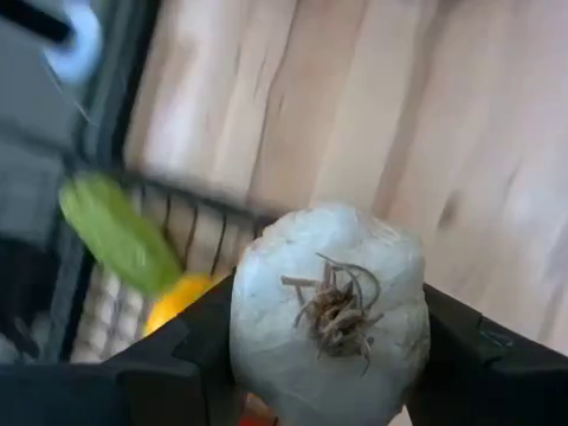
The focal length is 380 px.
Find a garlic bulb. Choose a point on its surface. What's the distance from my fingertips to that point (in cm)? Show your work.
Where the fingertips would meet: at (318, 283), depth ~ 11.0 cm
Garlic bulb: at (330, 359), depth ~ 7.1 cm
Forward = object depth - fingertip depth = 7.1 - 11.0 = -3.9 cm
Right of the fingertips ~ -0.1 cm
Down from the fingertips ~ 0.8 cm
Total distance = sqrt(forward**2 + right**2 + down**2) = sqrt((-3.9)**2 + (-0.1)**2 + 0.8**2) = 4.0 cm
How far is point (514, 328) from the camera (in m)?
0.229
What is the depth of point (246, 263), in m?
0.082
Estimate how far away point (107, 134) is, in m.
0.339
